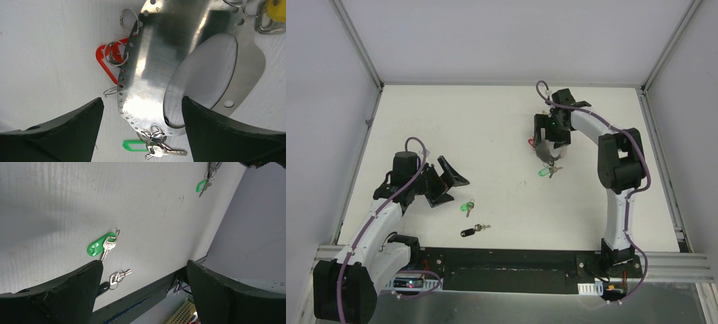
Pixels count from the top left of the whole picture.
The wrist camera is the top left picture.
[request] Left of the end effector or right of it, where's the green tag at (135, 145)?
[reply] left
